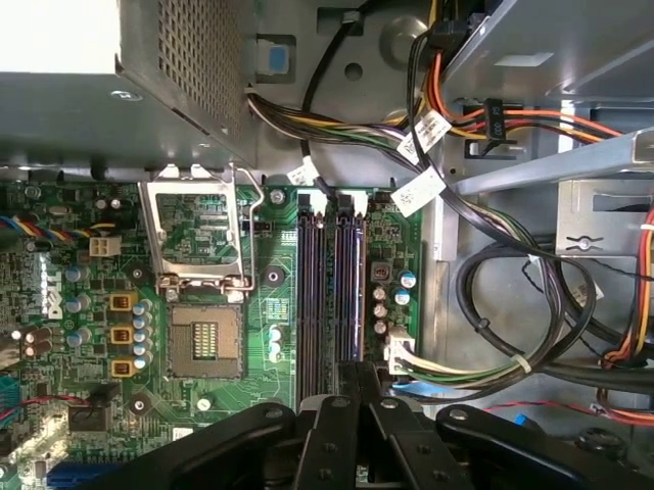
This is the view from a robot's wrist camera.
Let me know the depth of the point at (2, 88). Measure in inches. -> 3.4 inches
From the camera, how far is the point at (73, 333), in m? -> 0.219 meters
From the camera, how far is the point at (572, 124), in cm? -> 20.4 centimeters
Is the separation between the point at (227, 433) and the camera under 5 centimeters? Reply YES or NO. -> NO
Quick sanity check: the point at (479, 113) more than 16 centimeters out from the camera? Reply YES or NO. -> YES
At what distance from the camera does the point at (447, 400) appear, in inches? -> 8.2 inches
